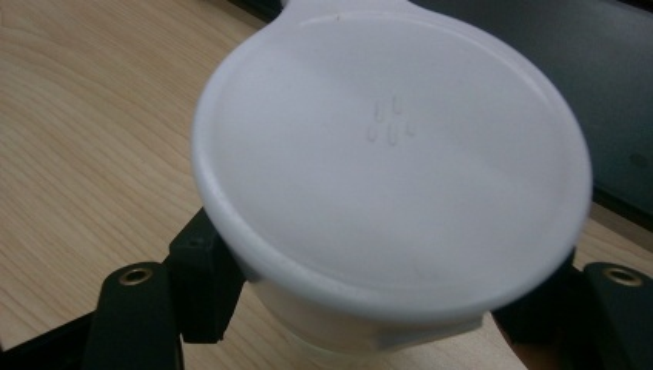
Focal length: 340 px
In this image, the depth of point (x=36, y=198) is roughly 7 in.
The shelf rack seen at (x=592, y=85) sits 9 in from the camera.
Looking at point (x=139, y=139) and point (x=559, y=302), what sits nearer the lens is point (x=559, y=302).
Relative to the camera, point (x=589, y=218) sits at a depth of 7 in.
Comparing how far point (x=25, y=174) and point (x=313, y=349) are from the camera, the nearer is point (x=313, y=349).
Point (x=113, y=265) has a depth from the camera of 7 in.
